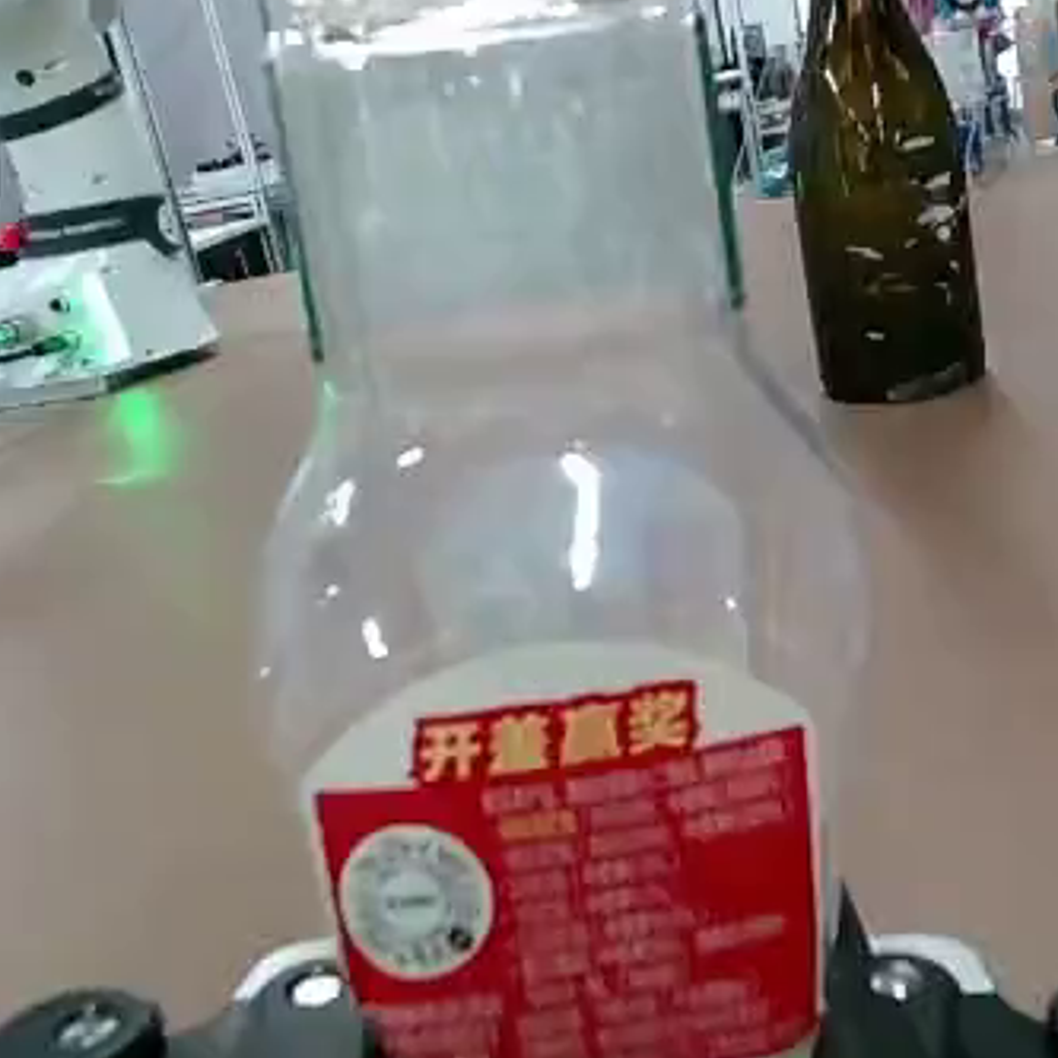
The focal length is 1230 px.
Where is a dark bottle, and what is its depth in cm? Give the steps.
Location: (884, 176)
Opposite edges: (795, 91), (937, 77)
Apparent size = √((937 - 795)² + (91 - 77)²) = 143 px
Physical size ≈ 6.8 cm
Depth = focal length · physical size / apparent size = 1230 · 6.8 / 143 = 58.5 cm
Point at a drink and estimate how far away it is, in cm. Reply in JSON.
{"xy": [538, 487], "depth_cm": 10.3}
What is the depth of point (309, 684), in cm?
10.2
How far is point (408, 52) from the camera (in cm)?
10.0
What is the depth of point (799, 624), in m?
0.109
